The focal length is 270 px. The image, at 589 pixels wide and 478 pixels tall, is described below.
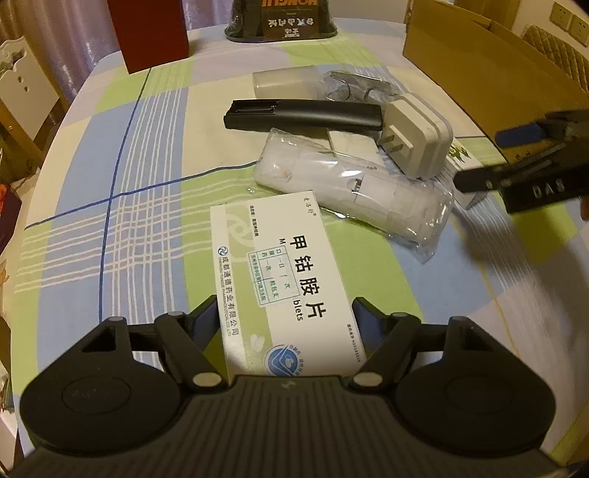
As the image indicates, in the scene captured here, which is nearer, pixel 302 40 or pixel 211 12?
pixel 302 40

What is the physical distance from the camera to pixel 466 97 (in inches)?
11.08

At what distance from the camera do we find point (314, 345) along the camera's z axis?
5.05 inches

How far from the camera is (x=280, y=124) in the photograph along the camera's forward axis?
24.3cm

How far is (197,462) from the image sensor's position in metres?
0.033

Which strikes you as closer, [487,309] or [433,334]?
[433,334]

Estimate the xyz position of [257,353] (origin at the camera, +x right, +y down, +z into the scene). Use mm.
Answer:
(-16, 59, 128)

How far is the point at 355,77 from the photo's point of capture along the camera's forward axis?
0.230 m

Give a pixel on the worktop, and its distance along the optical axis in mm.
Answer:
(122, 205), 206 mm

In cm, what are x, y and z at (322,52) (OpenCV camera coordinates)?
(5.3, -28.5, 35.8)

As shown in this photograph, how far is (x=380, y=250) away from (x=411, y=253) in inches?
0.97

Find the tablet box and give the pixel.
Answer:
[283, 279]

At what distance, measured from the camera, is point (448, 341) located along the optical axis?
0.070 metres

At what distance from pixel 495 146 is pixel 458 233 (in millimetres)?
179

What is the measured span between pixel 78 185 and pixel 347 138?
270 millimetres

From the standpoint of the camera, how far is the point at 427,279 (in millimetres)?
175

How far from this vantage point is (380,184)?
0.184m

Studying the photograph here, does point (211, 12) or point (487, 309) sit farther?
point (211, 12)

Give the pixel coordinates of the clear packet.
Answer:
[350,86]

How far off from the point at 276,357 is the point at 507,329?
17.6 cm
